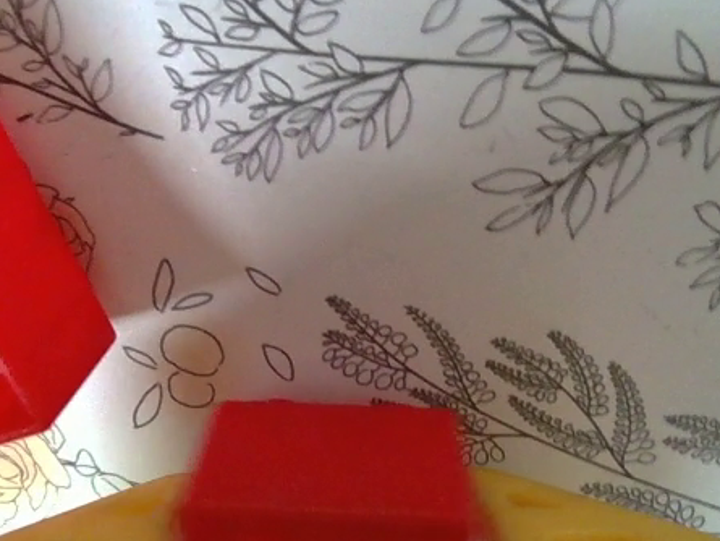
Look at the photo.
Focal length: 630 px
### What's the camera depth reading for the point at column 694, row 464? A rough figure will do.
about 9 cm

### I want to know how far the point at column 233, row 96 is from the camera. A rough figure will do.
about 7 cm

### Report the point-to-point distance between the point at column 233, row 96 and the point at column 678, row 379. A rough figure will do.
about 7 cm

### Looking at this photo, what's the depth of the point at column 452, row 221? A rough figure will do.
about 8 cm

### Let me know the depth of the point at column 327, row 519. A rough figure will do.
about 7 cm

### Please report the distance between the lens and the point at column 615, row 183. A rough figure will do.
about 8 cm

